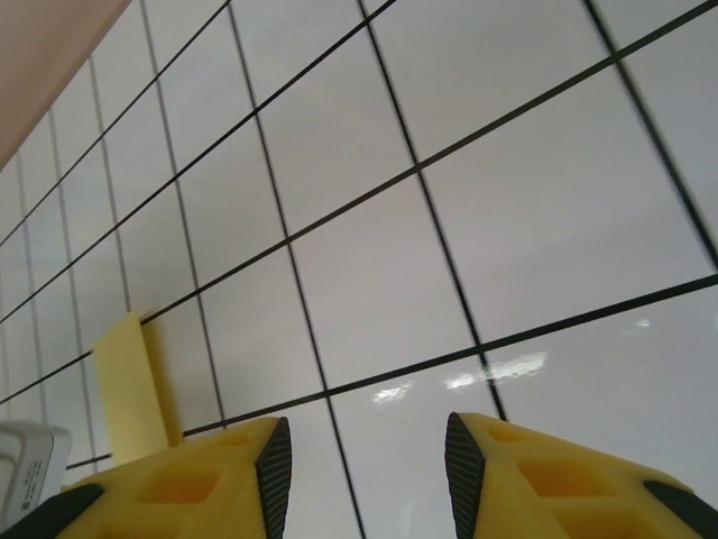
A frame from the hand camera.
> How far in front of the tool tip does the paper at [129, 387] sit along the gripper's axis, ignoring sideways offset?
Around 23.3 cm to go.
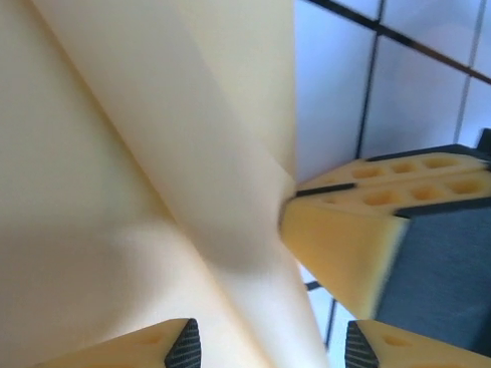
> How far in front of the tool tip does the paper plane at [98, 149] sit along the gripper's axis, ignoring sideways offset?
Around 1.2 cm to go.
